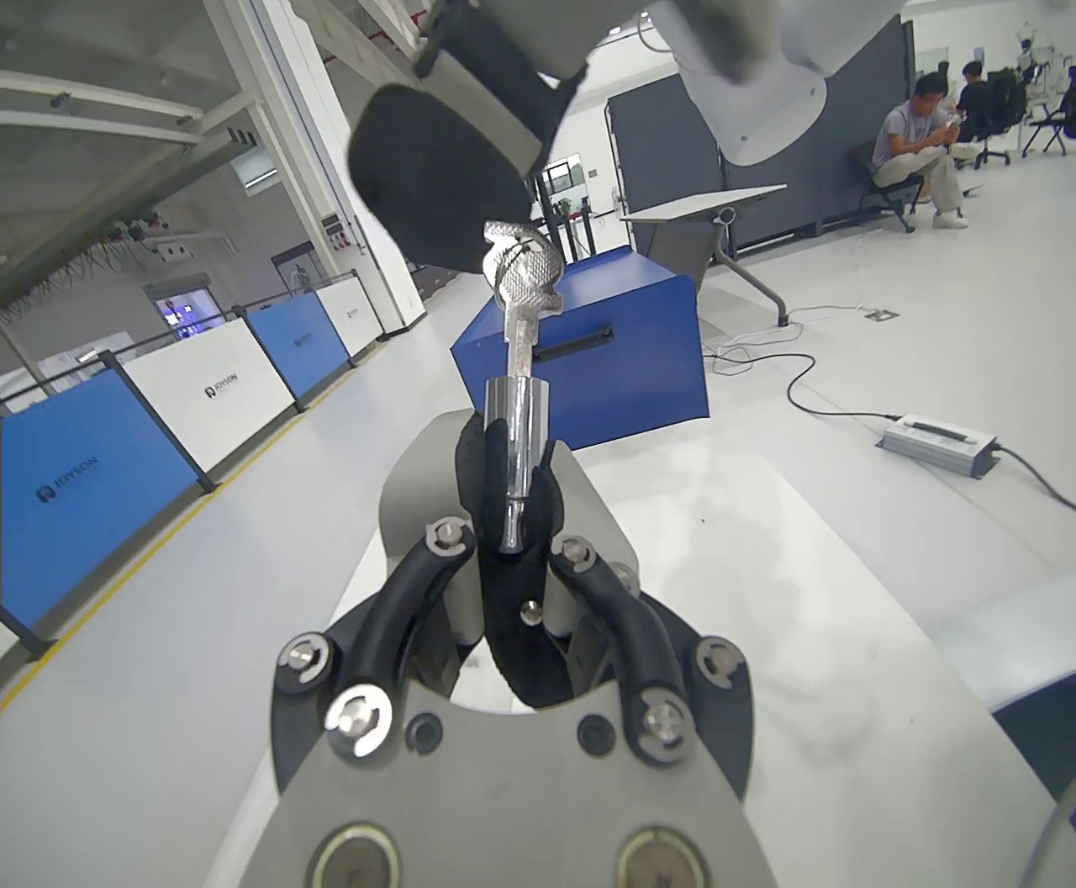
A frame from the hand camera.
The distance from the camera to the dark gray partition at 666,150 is 136.8 inches.
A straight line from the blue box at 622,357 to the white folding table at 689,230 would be 86.2 inches long.
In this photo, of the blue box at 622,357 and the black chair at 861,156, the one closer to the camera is the blue box.
